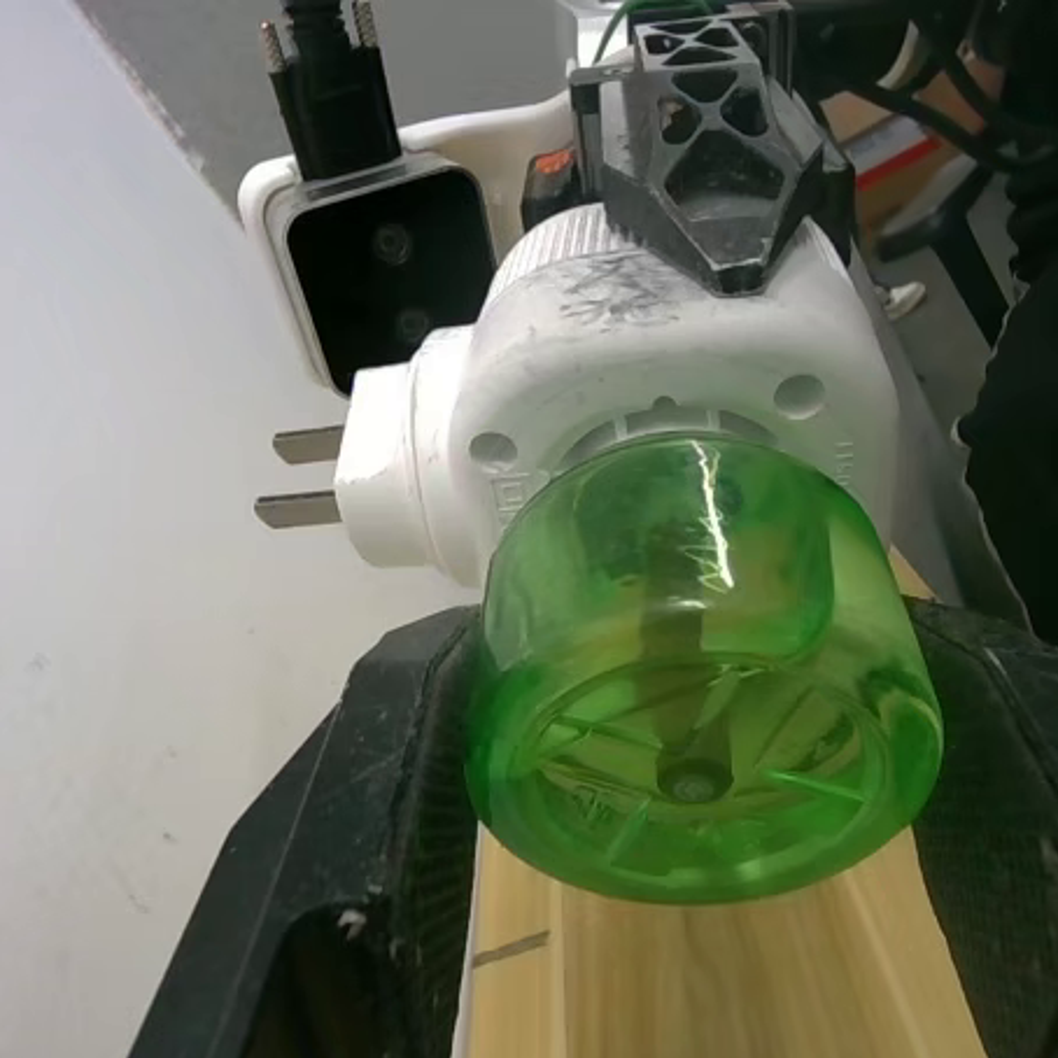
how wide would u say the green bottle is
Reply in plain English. The width across the green bottle works out to 3.8cm.
